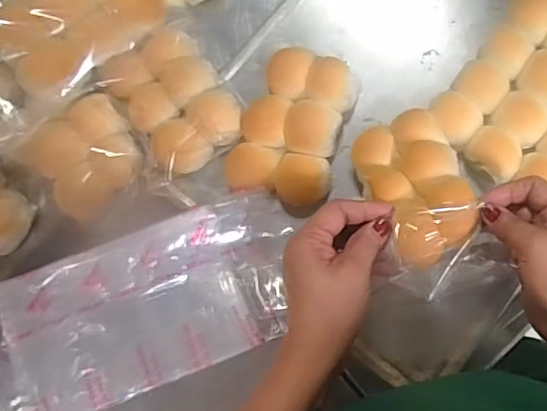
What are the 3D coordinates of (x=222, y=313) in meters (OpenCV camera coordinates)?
(-0.038, 0.090, 0.489)

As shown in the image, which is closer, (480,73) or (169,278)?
(480,73)

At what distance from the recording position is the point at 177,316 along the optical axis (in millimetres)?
497

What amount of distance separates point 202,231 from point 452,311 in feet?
0.741

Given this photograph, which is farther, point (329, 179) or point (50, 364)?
point (50, 364)

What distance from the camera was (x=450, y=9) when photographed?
0.476 metres

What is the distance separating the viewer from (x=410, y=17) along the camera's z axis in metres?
0.485

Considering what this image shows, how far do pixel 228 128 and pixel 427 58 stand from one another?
0.628 ft

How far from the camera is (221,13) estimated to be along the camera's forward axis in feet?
1.733

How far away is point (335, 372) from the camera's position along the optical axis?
1.158ft

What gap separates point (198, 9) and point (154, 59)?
67 mm

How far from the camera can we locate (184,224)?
0.493 meters

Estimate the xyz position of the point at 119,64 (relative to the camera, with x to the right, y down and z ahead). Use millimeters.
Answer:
(-132, -128, 514)

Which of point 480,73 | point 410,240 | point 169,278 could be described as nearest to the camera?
point 410,240

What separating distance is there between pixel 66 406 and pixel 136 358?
0.068m

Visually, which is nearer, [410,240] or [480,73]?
[410,240]

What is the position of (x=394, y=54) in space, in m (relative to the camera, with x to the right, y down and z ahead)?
(0.114, -0.141, 0.481)

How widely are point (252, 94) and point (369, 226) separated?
189 millimetres

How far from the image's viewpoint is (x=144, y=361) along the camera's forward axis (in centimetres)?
49.6

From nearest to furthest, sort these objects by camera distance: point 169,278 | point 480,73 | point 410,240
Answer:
point 410,240
point 480,73
point 169,278

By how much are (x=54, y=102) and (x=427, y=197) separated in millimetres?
327

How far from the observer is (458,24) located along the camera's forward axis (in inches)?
18.60

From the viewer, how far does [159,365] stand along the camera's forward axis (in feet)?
1.619
